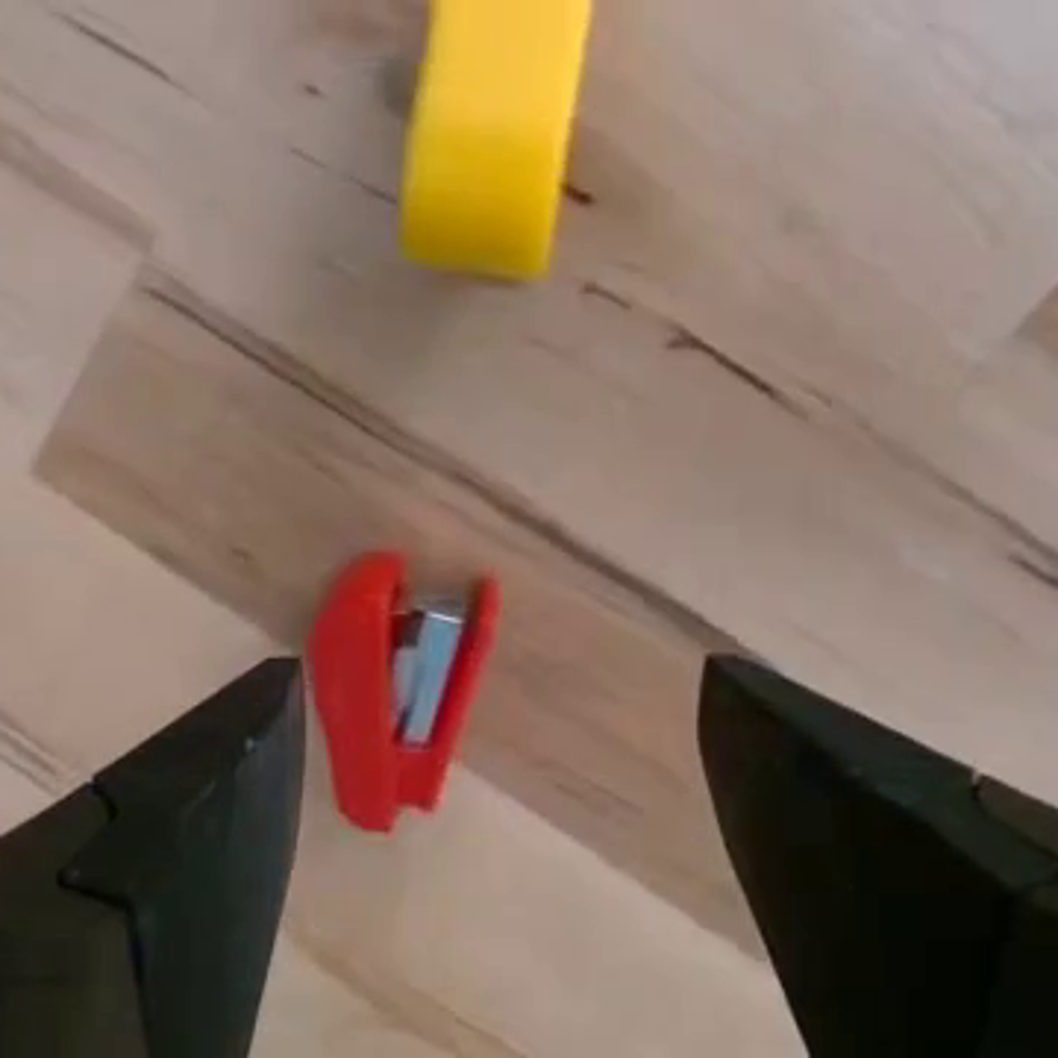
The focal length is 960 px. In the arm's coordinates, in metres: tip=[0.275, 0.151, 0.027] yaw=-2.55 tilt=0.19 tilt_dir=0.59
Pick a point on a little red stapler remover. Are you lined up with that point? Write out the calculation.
Little red stapler remover: pixel (401, 683)
Spot straight below the gripper: (541, 566)
Error right in the picture ≈ -0.018 m
Error up in the picture ≈ -0.013 m
Picture right, in the arm's axes = (cos(yaw), sin(yaw)) = (cos(-2.55), sin(-2.55)) = (-0.830, -0.558)
Picture up, in the arm's axes = (-sin(yaw), cos(yaw)) = (0.558, -0.830)
Move = error right × picture right + error up × picture up = -0.018 × (-0.830, -0.558) + (-0.013) × (0.558, -0.830) = (0.008, 0.021) m
New position = tip + move = (0.275, 0.151) + (0.008, 0.021) = (0.283, 0.172) m
Distance to move = √(0.008² + 0.021²) = 0.022 m
Lined up (within 0.02 m)? 0.022 ≥ 0.02, so no
